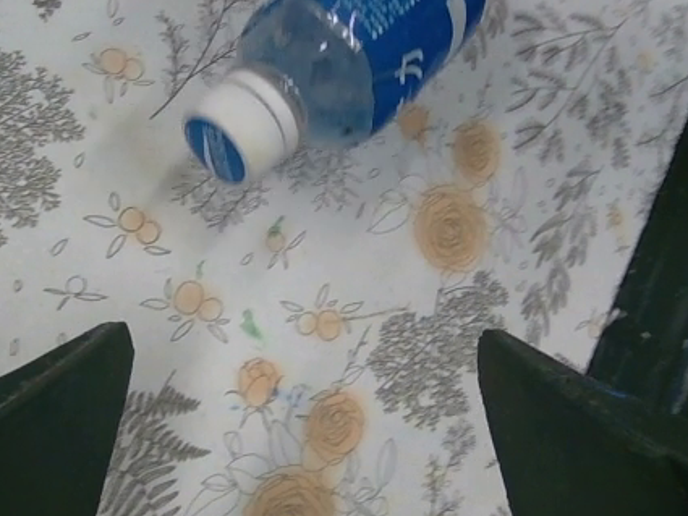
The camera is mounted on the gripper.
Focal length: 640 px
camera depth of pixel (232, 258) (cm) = 25.3
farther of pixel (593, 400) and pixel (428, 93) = pixel (428, 93)
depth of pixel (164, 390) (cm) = 23.6
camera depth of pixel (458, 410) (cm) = 29.7
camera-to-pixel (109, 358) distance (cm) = 13.5
